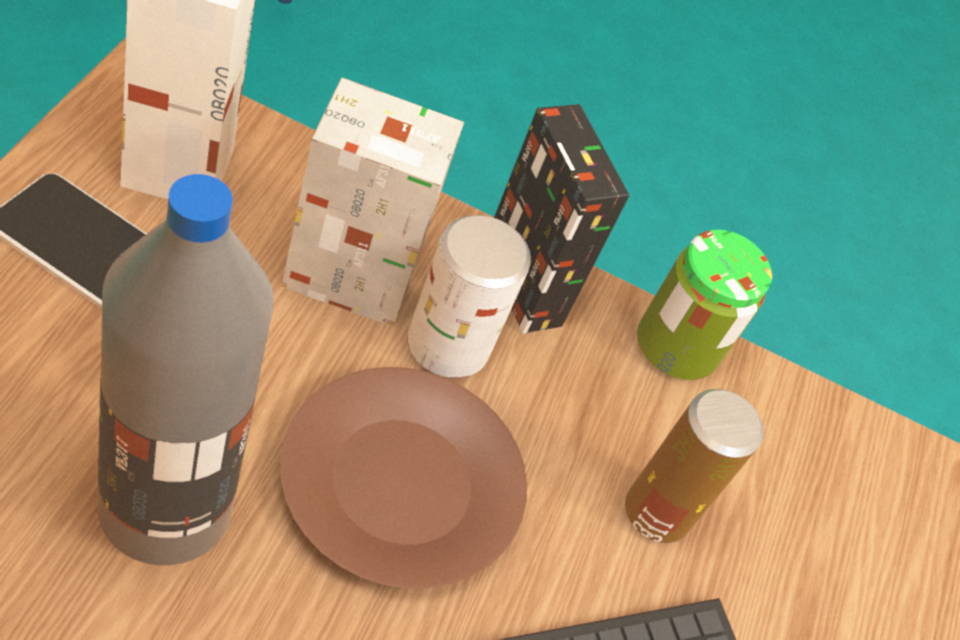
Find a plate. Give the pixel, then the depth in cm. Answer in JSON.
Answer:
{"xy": [403, 477], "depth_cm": 88.9}

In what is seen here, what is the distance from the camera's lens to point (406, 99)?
2.284 m

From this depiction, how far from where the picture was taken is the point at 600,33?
254.4 centimetres

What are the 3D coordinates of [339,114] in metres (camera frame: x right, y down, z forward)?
(-0.097, -0.141, 0.858)

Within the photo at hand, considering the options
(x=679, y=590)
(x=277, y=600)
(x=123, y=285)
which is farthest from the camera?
(x=679, y=590)

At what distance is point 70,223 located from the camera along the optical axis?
942 millimetres

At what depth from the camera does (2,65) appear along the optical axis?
208.7cm

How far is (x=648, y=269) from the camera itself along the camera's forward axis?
218.2cm

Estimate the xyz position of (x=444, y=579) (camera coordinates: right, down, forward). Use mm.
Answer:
(-24, 174, 835)

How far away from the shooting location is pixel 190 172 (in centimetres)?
96.2

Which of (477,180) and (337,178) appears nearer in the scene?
(337,178)

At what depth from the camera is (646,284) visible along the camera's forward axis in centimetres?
216.0

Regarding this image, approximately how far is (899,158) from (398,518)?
1.967 metres

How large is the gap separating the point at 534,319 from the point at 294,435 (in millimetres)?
222

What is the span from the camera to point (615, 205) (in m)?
0.893

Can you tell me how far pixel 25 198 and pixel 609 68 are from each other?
170.2cm

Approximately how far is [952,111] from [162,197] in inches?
84.76

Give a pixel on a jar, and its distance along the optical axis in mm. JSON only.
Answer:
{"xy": [704, 304], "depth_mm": 938}

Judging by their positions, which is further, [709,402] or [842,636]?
[842,636]
